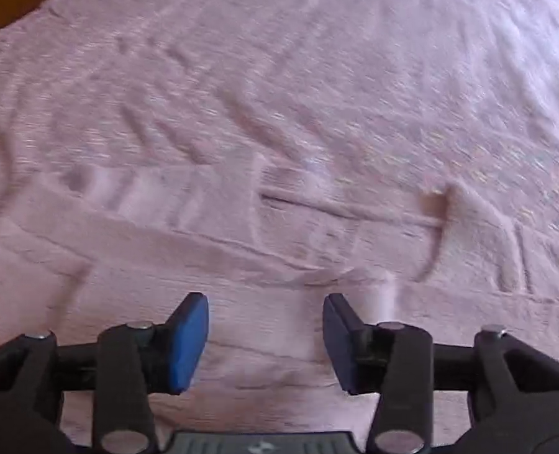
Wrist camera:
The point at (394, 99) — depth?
approx. 16.9 in

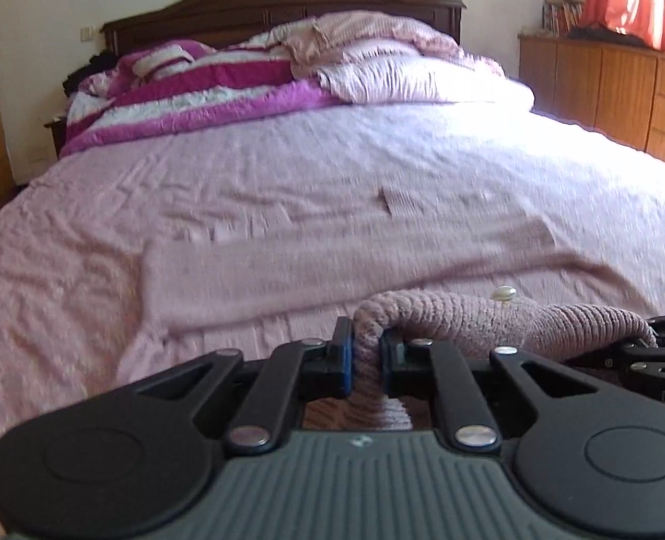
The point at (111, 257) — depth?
approx. 17.1 in

